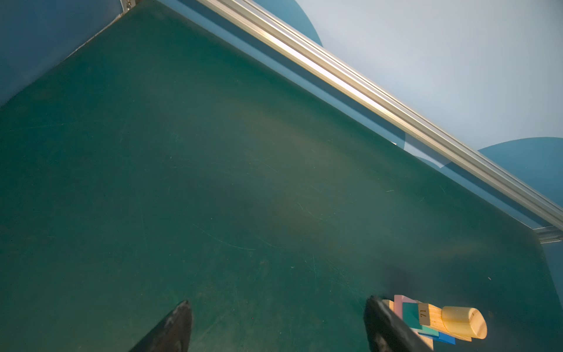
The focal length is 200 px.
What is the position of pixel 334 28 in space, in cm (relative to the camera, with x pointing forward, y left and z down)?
(34.2, -9.7, -26.5)

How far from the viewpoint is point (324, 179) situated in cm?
36.0

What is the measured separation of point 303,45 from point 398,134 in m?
0.29

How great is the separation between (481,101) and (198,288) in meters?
0.56

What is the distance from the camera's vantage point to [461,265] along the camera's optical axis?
415 mm

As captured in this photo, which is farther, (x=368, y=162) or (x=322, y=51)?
(x=368, y=162)

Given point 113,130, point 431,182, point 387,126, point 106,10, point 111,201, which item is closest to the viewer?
point 111,201

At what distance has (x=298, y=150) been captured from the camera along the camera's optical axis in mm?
362

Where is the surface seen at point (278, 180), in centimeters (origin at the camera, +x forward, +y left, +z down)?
(32.4, 0.0, -1.8)

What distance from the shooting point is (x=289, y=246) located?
29.0cm

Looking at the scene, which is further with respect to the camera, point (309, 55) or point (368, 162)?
point (368, 162)

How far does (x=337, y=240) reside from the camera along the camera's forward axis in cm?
32.4

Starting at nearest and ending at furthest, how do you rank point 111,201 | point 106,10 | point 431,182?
1. point 111,201
2. point 106,10
3. point 431,182

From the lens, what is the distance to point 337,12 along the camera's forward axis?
0.32 metres

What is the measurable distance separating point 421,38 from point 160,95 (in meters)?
0.42

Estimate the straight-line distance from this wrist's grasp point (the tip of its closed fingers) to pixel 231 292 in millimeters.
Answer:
171

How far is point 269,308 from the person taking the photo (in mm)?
251

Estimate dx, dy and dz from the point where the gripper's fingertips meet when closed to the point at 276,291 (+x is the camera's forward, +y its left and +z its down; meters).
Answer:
(0.167, 0.002, 0.072)

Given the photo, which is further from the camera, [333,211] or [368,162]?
[368,162]

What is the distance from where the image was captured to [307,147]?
0.37 metres

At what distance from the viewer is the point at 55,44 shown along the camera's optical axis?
0.27 metres

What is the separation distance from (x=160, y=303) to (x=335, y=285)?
8.98 inches

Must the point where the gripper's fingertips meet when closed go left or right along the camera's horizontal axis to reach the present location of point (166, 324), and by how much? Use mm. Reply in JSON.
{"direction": "left", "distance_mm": 43}

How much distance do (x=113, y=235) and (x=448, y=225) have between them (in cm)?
61.3

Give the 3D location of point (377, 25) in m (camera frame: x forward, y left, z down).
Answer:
(0.324, -0.163, -0.256)

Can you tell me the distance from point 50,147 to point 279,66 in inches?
14.68

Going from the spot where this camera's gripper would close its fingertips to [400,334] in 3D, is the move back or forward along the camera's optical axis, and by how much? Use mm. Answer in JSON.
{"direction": "back", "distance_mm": 25}
